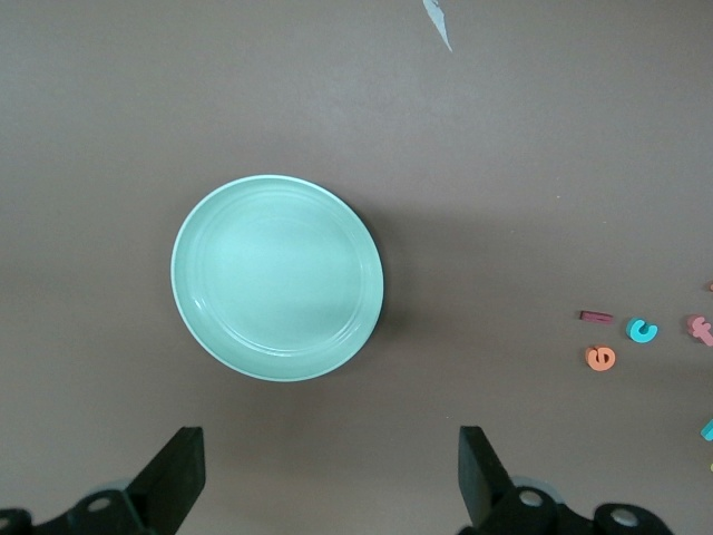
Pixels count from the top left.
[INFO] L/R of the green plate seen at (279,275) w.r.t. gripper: left
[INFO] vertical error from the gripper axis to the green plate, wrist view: up: 3.7 centimeters
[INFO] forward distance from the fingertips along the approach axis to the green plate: 25.4 centimeters
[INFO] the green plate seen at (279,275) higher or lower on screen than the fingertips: higher
